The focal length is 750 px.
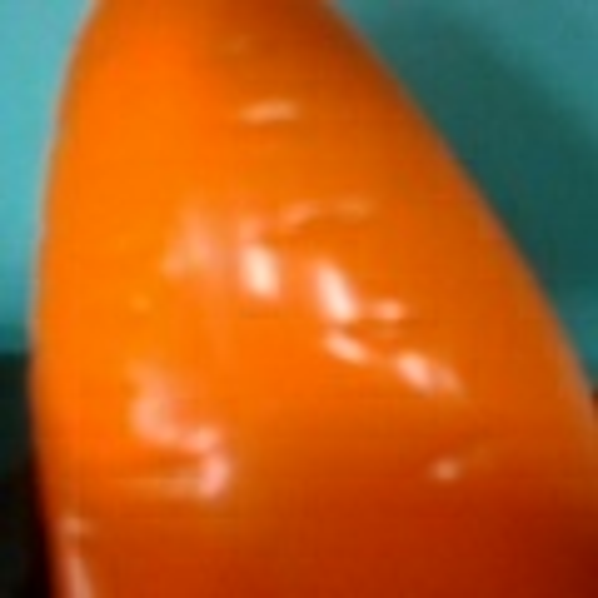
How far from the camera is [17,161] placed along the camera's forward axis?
15.2 cm

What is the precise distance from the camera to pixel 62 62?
15.4 centimetres

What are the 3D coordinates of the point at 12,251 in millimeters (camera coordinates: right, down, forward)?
(-62, -14, 152)

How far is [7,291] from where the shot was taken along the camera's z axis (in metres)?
0.152

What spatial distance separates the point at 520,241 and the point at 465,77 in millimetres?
37

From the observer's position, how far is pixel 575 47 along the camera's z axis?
0.165 metres

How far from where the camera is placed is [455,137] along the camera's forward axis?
0.533 feet

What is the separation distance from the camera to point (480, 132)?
0.534 feet

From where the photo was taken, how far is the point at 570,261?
163mm

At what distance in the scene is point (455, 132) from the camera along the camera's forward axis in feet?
0.533

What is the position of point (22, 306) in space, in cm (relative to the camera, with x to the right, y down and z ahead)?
(-6.0, -0.3, 15.2)

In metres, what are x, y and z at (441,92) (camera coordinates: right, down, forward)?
(0.025, -0.049, 0.163)

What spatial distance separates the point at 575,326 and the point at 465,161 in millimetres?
42

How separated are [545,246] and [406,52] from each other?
2.01 inches

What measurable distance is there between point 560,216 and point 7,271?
0.378 ft

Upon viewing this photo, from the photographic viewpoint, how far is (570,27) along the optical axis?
165 mm
